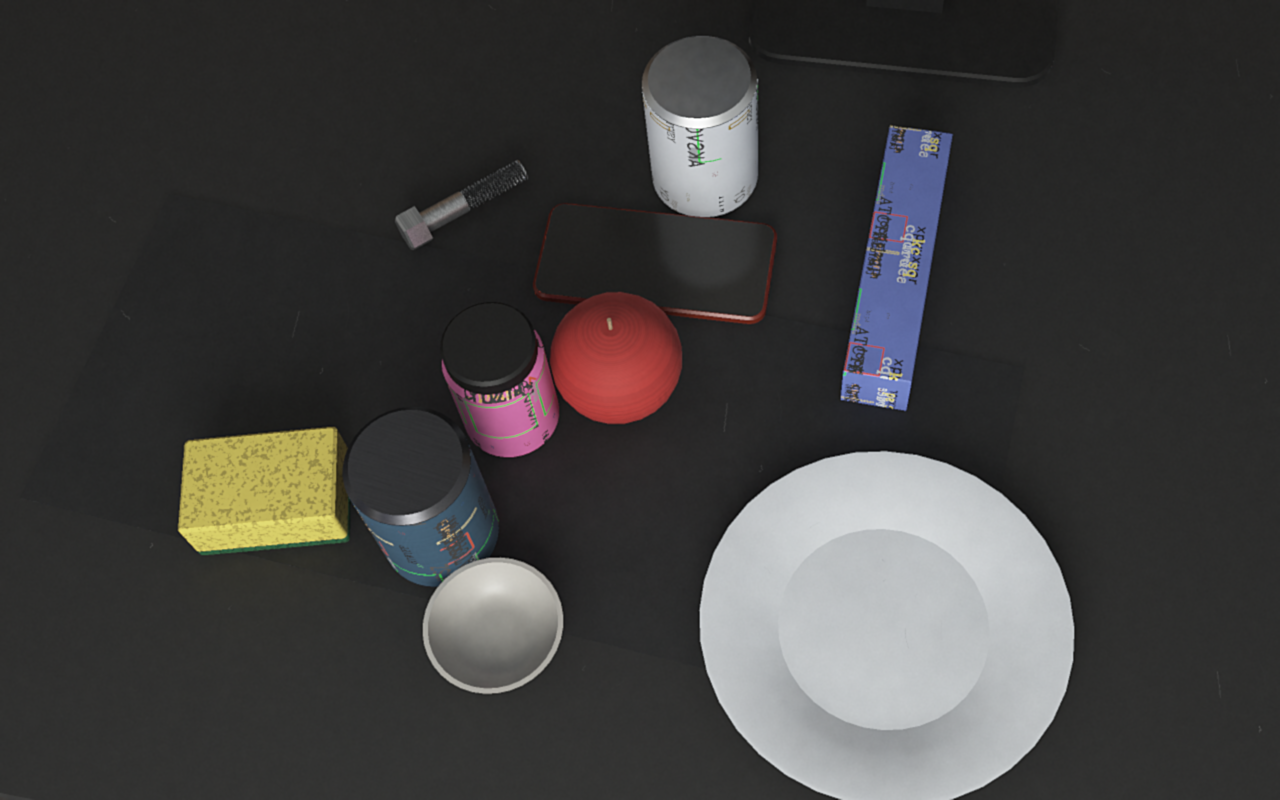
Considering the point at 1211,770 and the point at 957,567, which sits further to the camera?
the point at 957,567

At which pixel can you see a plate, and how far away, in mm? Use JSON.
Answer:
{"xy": [886, 628], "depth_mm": 906}

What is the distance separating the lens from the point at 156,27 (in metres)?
1.169

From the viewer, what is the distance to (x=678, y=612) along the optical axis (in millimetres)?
924

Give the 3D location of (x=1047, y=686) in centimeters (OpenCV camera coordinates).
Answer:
(23.4, 16.5, 87.2)

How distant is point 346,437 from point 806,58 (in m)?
0.427

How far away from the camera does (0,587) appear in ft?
3.171

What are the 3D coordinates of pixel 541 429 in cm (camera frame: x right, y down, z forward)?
(-6.2, 1.9, 96.0)

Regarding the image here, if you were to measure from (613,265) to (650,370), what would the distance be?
0.127 m

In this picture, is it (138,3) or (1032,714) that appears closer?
(1032,714)

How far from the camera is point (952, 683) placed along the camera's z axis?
0.888m

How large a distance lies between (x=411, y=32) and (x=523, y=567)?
0.455 m

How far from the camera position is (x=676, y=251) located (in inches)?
40.61

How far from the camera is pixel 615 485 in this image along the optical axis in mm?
966

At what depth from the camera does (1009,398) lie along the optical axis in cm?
97.3

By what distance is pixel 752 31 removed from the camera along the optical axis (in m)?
1.111

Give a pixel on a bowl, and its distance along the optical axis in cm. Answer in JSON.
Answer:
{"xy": [492, 625], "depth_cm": 92.5}

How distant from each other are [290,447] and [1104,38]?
0.643 meters
